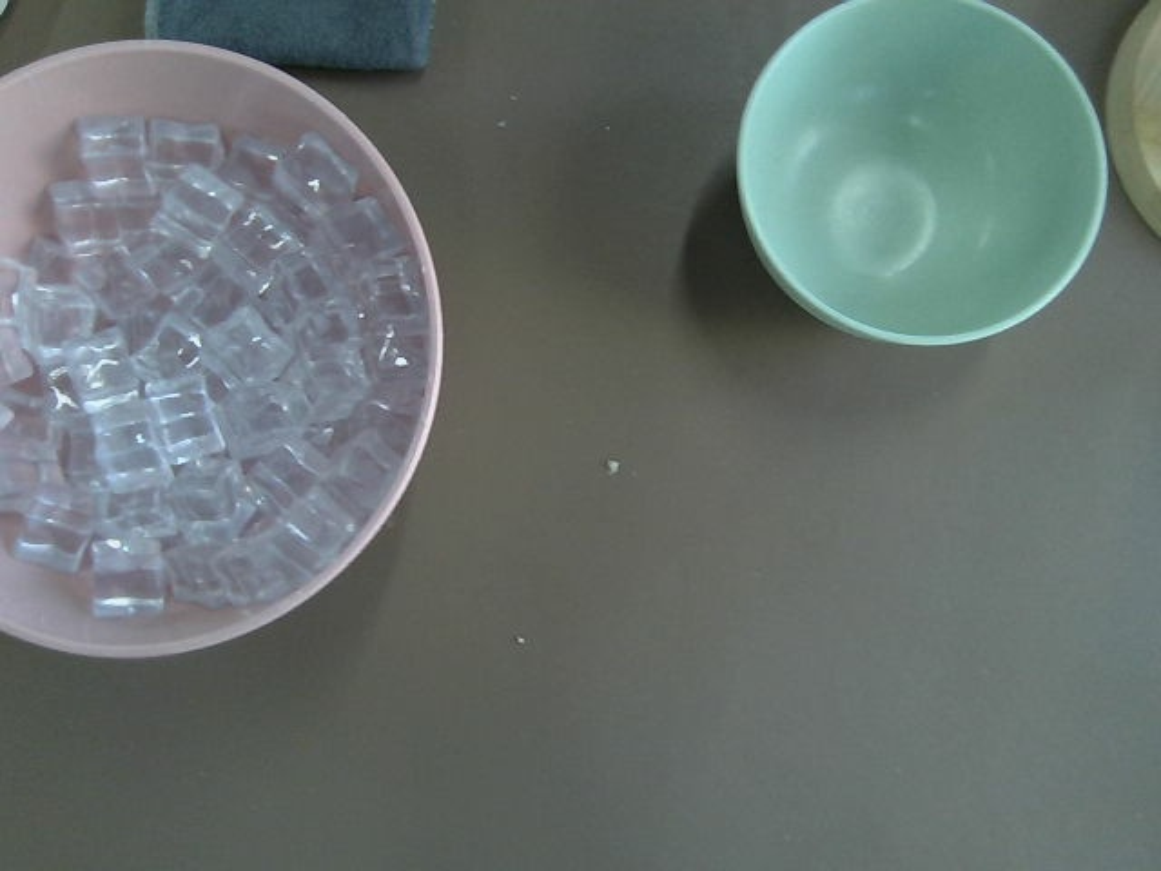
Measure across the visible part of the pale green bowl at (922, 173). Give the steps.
Physical span ~ 13.5 cm
Edge pixels: (737, 173), (1107, 173)
Apparent span = 1107 - 737 = 370 px
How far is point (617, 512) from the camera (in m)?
0.35
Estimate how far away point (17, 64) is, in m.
0.38
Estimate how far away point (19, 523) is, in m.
0.30
